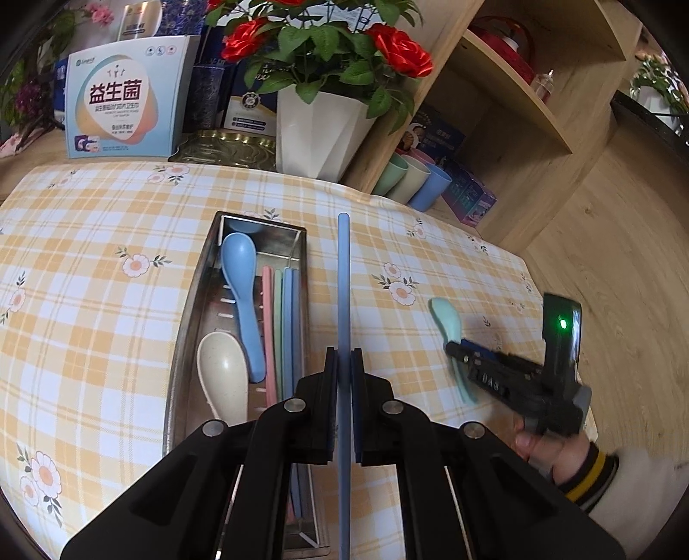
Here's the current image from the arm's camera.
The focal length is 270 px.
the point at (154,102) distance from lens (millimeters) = 275
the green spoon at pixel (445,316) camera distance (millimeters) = 315
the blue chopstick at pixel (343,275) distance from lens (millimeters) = 148
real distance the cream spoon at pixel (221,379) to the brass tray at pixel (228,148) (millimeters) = 470
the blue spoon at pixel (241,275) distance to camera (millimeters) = 233
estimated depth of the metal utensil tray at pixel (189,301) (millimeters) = 168
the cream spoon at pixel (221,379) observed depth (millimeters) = 163
